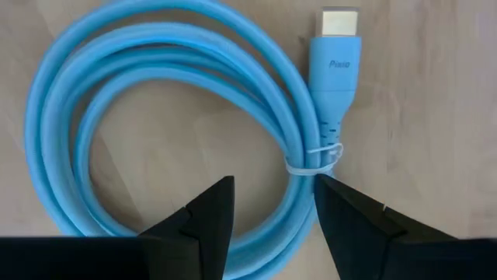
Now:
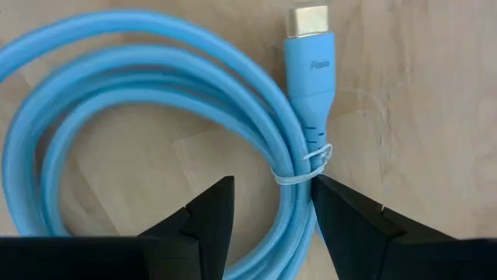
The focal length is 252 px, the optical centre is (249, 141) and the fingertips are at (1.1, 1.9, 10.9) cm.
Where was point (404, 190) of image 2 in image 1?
[406, 184]
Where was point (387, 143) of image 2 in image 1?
[397, 138]
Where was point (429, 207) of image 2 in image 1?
[428, 203]
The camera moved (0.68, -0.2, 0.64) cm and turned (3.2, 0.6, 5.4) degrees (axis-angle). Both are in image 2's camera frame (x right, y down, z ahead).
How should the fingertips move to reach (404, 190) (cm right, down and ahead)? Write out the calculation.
Same point in image 1: (406, 184)
Lens distortion: small
Corrected for the turn = (406, 184) rotated by (-3.2, -0.6, -5.4) degrees = (408, 183)
Shift in y = 183 − 190 = -7 px, too small to triangulate
Depth ≈ 12.6 cm
Right of the camera = (x − centre x) × depth / focal length = (404 − 249) × 12.6 / 252 = 7.8 cm
Down from the camera = (y − centre y) × depth / focal length = (190 − 141) × 12.6 / 252 = 2.4 cm
Offset = (right, down, depth) − fingertips = (7.8, 2.4, 12.6) − (1.1, 1.9, 10.9) = (6.7, 0.5, 1.7) cm
Would the fingertips close on that exact spot? no
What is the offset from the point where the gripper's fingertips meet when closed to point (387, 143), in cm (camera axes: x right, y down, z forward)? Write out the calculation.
Same point in image 1: (397, 138)
Lens distortion: small
Corrected for the turn = (397, 138) rotated by (-3.2, -0.6, -5.4) degrees = (393, 138)
Shift in x = 393 − 387 = 6 px, too small to triangulate
Depth ≈ 11.5 cm
Right of the camera = (x − centre x) × depth / focal length = (387 − 249) × 11.5 / 252 = 6.3 cm
Down from the camera = (y − centre y) × depth / focal length = (143 − 141) × 11.5 / 252 = 0.1 cm
Offset = (right, down, depth) − fingertips = (6.3, 0.1, 11.5) − (1.1, 1.9, 10.9) = (5.2, -1.8, 0.6) cm
Would the fingertips close on that exact spot? no
